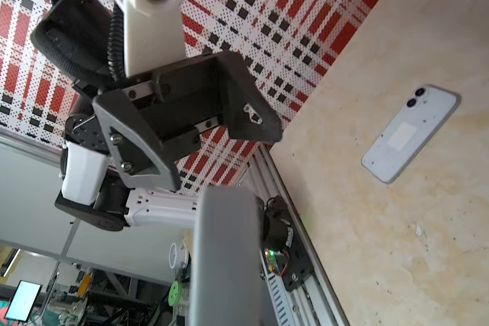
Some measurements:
Quick check: width of the phone located at (431, 104)? Use inches. Just the number. -> 2.5
Camera distance of the phone located at (431, 104)? Use inches. Just the number. -> 16.2
